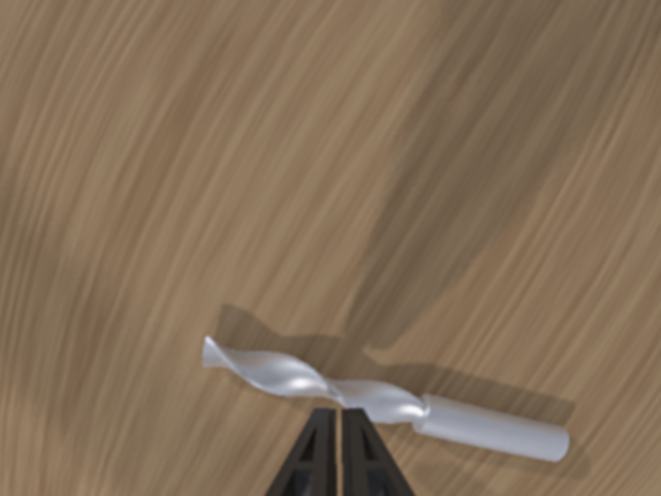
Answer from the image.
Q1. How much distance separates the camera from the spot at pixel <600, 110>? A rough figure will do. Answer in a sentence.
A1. That's 11cm.

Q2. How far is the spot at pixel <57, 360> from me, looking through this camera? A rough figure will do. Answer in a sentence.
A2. It's about 13cm away.

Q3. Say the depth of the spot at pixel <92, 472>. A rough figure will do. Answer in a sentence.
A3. The spot at pixel <92, 472> sits about 13cm away.

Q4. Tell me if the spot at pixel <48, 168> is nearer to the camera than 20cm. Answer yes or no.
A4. yes

